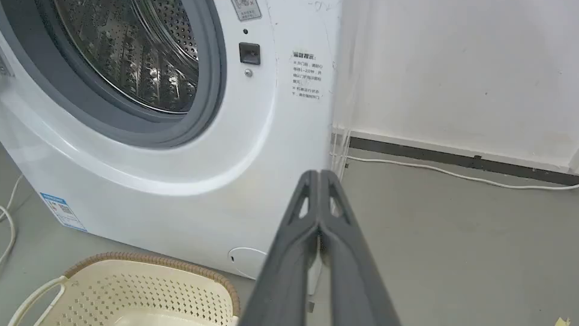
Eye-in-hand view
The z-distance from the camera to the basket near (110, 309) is five hundred fifty-eight millimetres.
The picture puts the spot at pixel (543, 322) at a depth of five hundred thirty-seven millimetres.
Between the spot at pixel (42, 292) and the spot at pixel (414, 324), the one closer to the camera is the spot at pixel (42, 292).
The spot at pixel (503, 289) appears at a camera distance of five hundred ninety-four millimetres.
